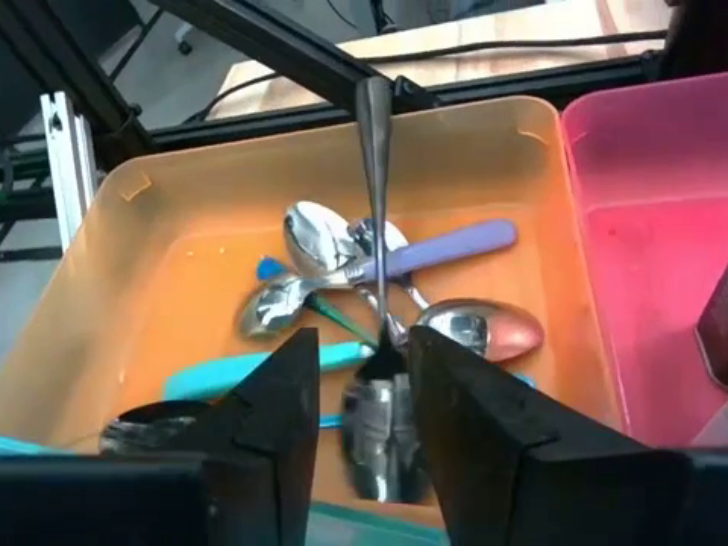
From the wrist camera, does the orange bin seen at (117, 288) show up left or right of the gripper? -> Left
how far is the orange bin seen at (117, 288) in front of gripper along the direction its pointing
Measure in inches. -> Approximately 7 inches
